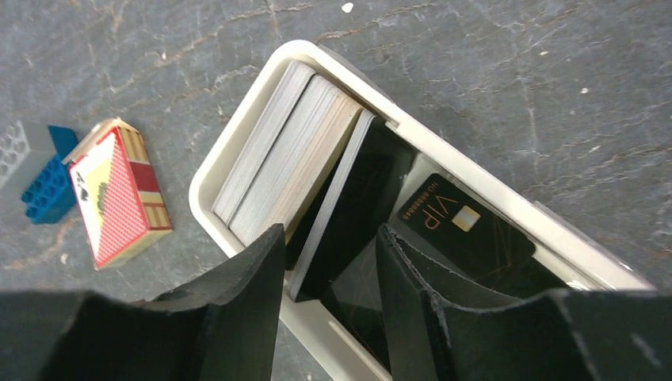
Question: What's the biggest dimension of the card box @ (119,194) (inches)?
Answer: 4.2

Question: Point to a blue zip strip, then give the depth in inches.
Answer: no blue zip strip visible

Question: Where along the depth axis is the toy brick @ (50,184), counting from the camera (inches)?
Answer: 11.5

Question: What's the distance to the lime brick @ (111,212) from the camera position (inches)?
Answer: not in view

